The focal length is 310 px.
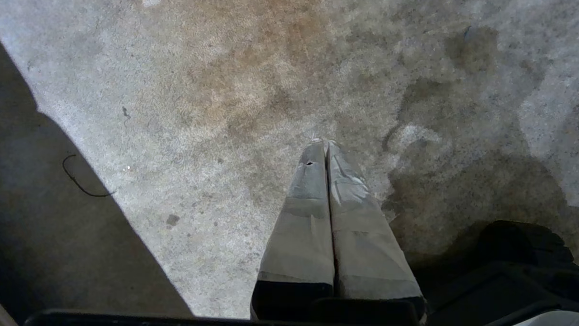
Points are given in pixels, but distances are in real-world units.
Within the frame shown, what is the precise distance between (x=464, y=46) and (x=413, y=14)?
8.8cm

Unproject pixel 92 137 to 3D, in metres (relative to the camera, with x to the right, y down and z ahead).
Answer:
(-0.317, -0.041, 0.501)

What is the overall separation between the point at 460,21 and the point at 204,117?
396 millimetres

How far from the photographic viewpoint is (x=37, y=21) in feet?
1.526

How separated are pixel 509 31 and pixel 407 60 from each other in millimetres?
144

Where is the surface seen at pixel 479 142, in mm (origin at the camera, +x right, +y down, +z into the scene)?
(292, -31, 469)

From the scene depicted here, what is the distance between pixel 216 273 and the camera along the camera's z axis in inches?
21.40

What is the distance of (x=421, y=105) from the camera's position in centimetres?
46.0

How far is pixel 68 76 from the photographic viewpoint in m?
0.481

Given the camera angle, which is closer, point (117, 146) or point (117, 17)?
point (117, 17)

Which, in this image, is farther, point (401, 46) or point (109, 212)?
point (109, 212)

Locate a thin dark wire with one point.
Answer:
(79, 185)

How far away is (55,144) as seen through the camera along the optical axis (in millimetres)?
507

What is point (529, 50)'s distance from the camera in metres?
0.435

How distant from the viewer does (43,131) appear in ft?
1.652

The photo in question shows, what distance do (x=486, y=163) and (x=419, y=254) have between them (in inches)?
7.18

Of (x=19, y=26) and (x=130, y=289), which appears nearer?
(x=19, y=26)

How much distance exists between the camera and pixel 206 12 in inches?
17.62
